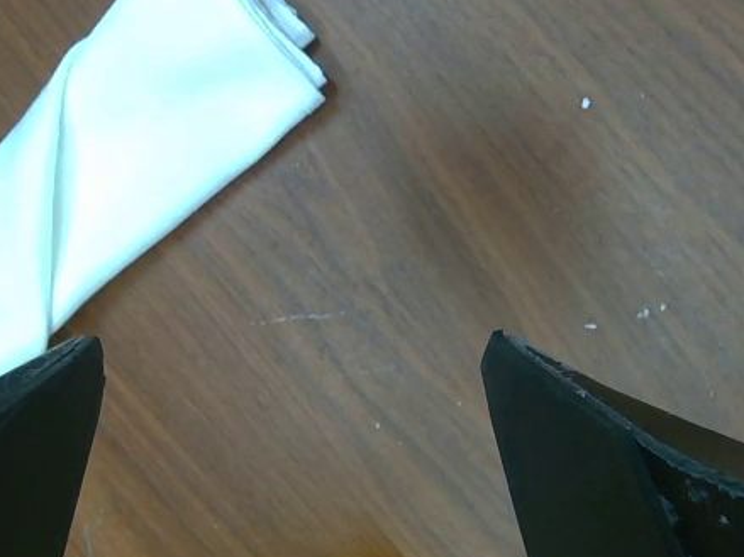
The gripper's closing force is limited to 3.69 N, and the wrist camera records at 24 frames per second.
Is the napkin at (99, 173) sitting left or right of the fingertips?
left
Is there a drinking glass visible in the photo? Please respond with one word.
No
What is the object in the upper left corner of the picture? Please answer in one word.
Cloth
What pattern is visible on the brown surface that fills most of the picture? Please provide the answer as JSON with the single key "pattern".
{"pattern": "wood grain"}
Approach-axis distance from fingertips to the napkin at (99, 173), please. [cm]
13.8 cm
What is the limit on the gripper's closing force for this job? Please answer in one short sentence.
The gripper's closing force is limited to 3.69 N.
